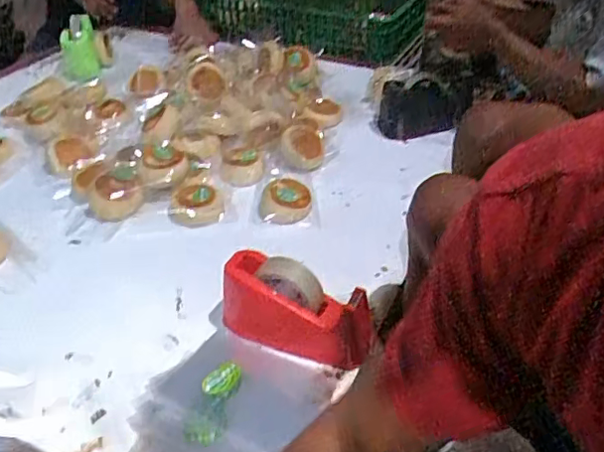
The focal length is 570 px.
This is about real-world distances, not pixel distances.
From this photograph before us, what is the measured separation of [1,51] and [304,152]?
1.204 meters

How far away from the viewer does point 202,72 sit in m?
1.270

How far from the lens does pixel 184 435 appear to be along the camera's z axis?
0.670 meters

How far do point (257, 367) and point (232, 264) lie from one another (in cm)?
13.8

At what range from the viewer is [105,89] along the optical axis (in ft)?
4.853

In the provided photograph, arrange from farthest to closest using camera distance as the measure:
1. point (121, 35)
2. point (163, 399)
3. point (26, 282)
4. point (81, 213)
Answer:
point (121, 35) > point (81, 213) > point (26, 282) > point (163, 399)

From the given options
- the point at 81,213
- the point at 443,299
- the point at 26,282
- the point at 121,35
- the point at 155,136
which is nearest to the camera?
the point at 443,299

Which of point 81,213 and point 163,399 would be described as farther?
point 81,213

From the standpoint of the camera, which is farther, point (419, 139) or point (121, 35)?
point (121, 35)

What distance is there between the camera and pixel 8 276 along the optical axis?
881 mm

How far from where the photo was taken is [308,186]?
105.8 centimetres

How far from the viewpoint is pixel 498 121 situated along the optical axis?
922mm

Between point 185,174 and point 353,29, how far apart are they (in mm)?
815

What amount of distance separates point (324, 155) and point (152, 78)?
1.738 ft

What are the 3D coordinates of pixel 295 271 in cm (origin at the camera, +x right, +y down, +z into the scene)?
(-0.8, 5.9, 73.4)

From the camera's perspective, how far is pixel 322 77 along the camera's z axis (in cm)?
143.5

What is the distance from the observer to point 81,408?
0.692m

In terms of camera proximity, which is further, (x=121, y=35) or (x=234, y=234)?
(x=121, y=35)

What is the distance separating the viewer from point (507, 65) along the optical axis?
1.258 meters

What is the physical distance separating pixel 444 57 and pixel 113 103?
2.485ft

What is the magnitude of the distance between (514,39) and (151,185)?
83.0 cm

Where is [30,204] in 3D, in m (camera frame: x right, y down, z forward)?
(-0.500, -0.040, 1.045)

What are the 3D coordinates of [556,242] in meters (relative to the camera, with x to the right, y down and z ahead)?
(0.364, 0.024, 0.814)
